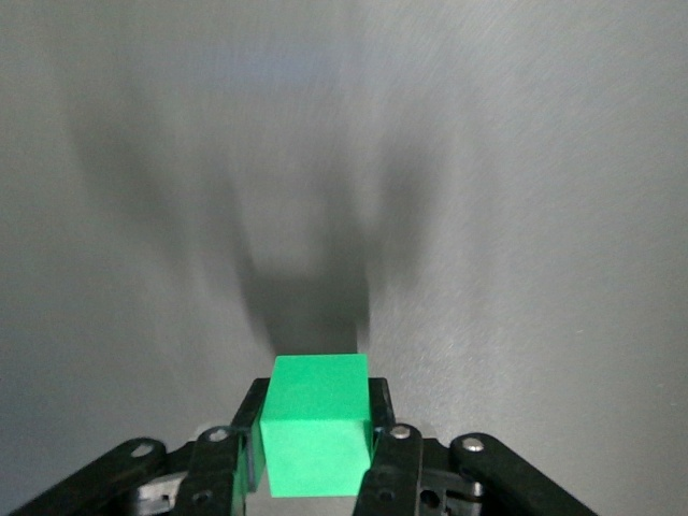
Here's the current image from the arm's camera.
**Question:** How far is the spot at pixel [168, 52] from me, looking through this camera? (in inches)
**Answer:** 5.8

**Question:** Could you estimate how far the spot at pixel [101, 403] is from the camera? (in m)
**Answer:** 0.196

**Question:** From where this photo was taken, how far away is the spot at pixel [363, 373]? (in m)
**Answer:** 0.148

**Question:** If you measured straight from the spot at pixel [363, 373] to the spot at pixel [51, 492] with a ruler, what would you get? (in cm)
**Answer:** 9.2

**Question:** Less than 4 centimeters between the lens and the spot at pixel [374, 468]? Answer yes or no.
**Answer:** No

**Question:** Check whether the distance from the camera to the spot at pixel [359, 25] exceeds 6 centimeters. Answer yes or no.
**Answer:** Yes

